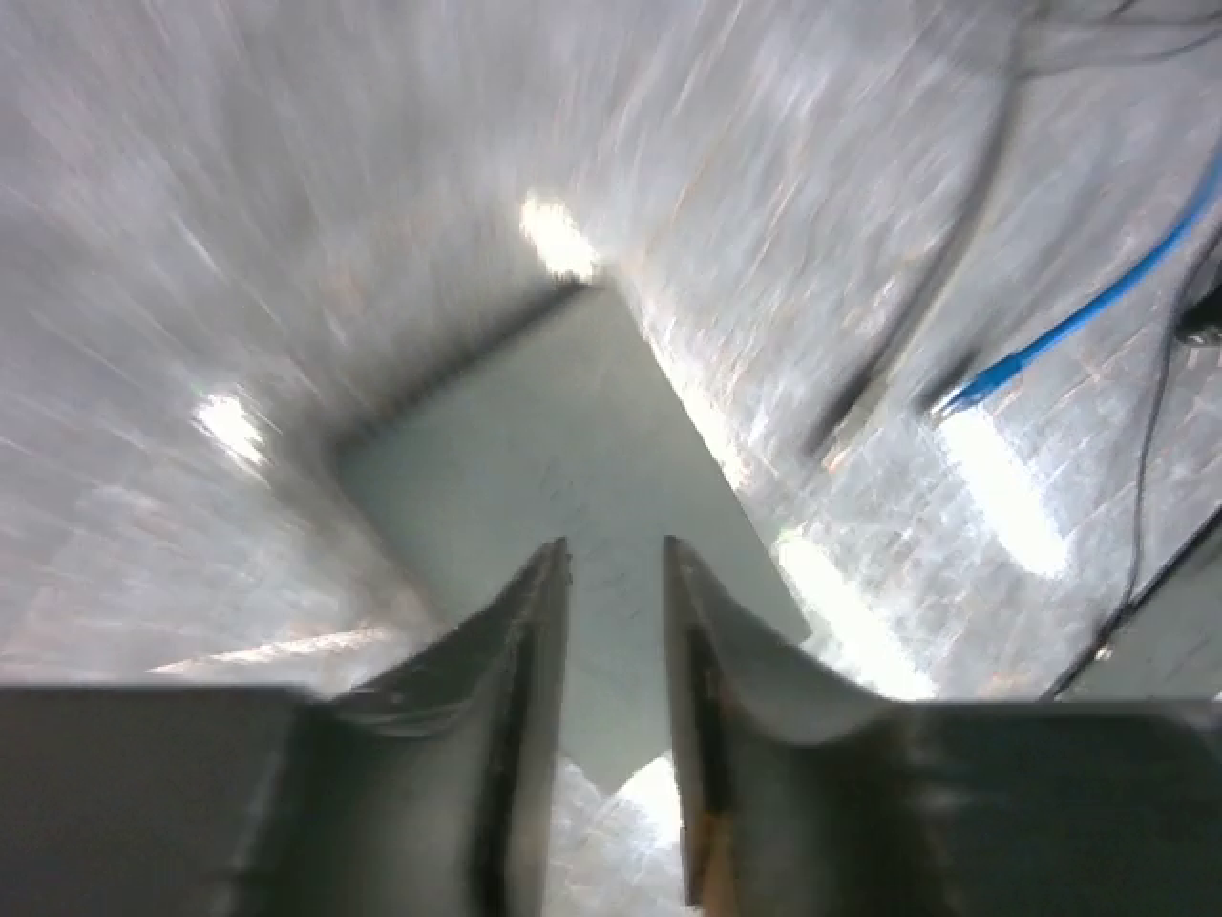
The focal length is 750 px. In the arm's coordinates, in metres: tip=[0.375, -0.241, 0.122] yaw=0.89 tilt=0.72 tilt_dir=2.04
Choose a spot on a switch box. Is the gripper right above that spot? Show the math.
Switch box: pixel (575, 480)
Going straight down, the gripper lands at: (518, 458)
Offset right in the image: about 0.018 m
Offset up in the image: about -0.009 m
Image right, in the arm's axes = (cos(yaw), sin(yaw)) = (cos(0.89), sin(0.89)) = (0.629, 0.777)
Image up, in the arm's axes = (-sin(yaw), cos(yaw)) = (-0.777, 0.629)
Move = offset right * image right + offset up * image up = 0.018 * (0.629, 0.777) + (-0.009) * (-0.777, 0.629) = (0.018, 0.008) m
New position = tip + move = (0.375, -0.241) + (0.018, 0.008) = (0.393, -0.233) m
Distance to move = sqrt(0.018^2 + 0.008^2) = 0.01970 m
Lined up (within 0.02 m)? 0.01970 < 0.02, so yes
